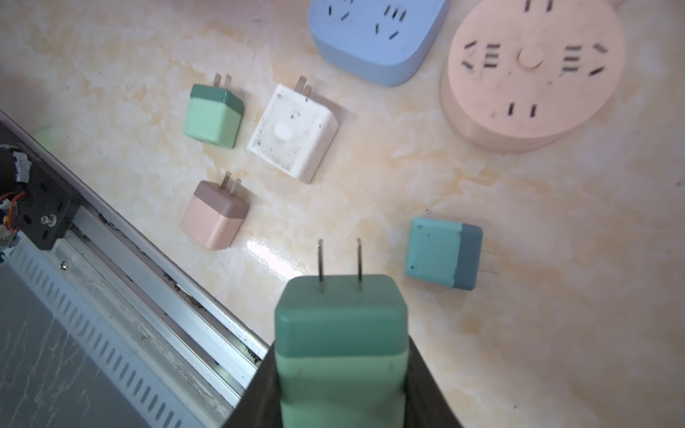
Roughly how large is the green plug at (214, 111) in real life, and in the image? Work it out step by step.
Actual size: about 4.7 cm
Opposite edges: (207, 143), (220, 87)
Size in pixels = sqrt((220 - 207)^2 + (143 - 87)^2) = 57 px
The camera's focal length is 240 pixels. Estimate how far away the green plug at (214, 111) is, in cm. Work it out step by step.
Distance from the camera = focal length * actual size / size in pixels = 240 * 4.7 / 57 = 19.8 cm
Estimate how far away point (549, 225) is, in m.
0.171
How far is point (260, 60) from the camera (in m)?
0.233
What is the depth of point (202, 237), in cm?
20.4
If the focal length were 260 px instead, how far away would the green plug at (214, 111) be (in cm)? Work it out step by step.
Distance from the camera = focal length * actual size / size in pixels = 260 * 4.7 / 57 = 21.4 cm
